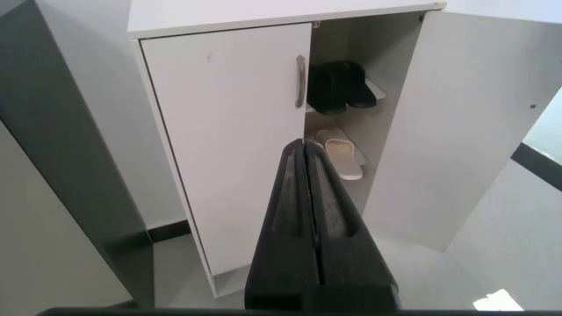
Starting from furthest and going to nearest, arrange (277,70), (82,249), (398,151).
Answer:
(398,151) > (82,249) > (277,70)

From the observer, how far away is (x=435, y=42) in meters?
0.502

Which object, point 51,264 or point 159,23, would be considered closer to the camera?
point 159,23

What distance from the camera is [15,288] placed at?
560mm

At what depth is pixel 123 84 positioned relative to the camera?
0.639 metres

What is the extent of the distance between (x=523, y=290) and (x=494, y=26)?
0.890m

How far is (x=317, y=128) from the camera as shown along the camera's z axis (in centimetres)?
88.8

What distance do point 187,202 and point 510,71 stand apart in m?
0.613

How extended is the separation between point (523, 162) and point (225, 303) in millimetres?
1457

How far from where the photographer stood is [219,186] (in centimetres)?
55.9

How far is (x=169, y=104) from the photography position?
1.363 ft

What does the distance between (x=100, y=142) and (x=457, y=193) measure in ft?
2.773

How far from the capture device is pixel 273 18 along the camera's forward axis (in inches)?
15.38

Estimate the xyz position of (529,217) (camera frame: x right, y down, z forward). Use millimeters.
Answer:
(942, 212, 1095)

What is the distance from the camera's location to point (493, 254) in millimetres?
986

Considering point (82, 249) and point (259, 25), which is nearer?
point (259, 25)

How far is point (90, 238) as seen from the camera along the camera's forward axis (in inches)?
21.05

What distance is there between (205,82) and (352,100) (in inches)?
12.48

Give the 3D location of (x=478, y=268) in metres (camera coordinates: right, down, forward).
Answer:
(0.652, 0.353, 0.953)

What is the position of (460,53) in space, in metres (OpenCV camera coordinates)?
(0.309, -0.186, 0.496)

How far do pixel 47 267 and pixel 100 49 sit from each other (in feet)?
1.433

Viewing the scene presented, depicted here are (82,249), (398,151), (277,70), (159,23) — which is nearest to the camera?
(159,23)
